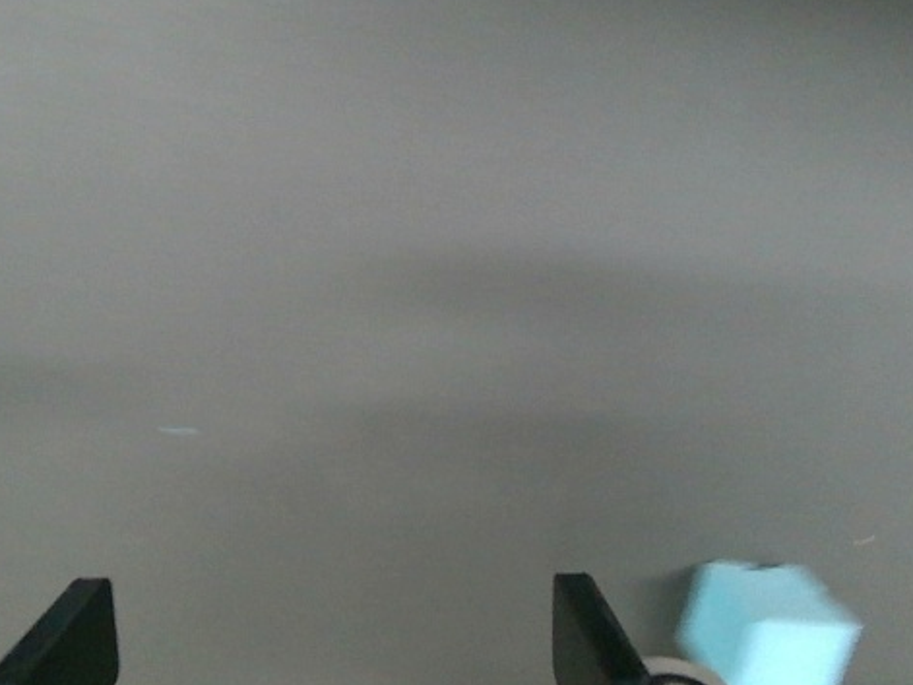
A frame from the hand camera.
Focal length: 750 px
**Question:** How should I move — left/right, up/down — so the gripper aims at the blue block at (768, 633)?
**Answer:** 8.9 inches right and 4.9 inches down

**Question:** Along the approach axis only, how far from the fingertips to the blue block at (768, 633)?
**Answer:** about 9.7 inches

